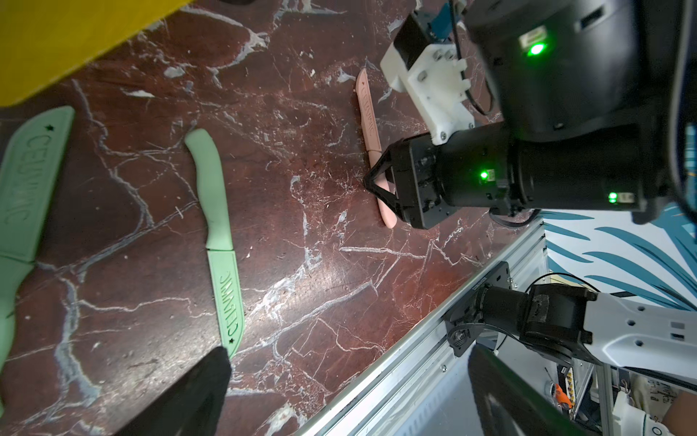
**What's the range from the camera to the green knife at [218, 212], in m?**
That's 0.189 m.

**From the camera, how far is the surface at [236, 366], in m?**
It's roughly 0.206 m from the lens.

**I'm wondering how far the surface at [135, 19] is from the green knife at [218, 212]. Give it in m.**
0.131 m or so.

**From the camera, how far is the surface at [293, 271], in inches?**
I'd estimate 9.2 in.

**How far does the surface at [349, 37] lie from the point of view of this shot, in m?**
Around 0.268 m.

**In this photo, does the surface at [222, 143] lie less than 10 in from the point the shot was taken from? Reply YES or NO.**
YES

